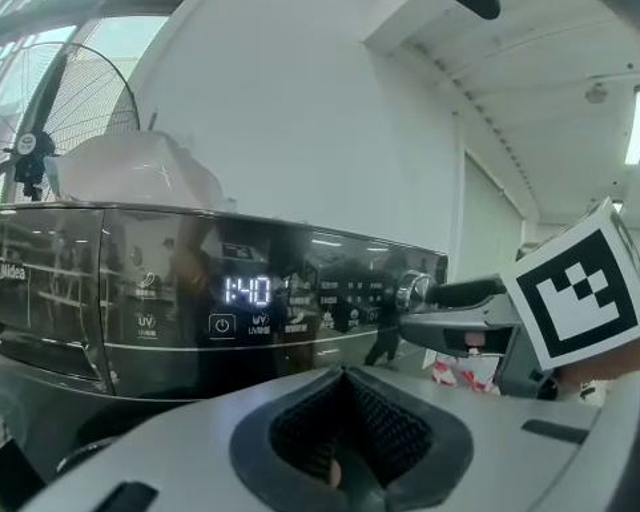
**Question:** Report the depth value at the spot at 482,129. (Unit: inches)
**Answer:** 67.9 in.

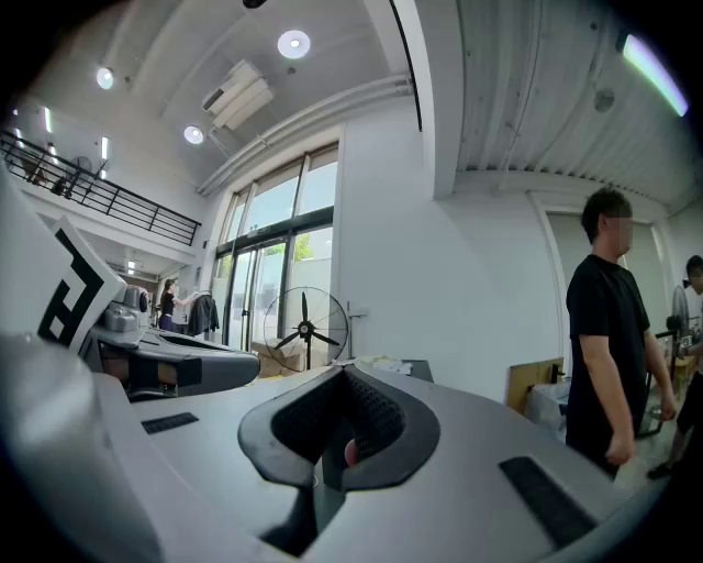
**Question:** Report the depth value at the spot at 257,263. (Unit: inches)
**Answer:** 105.1 in.

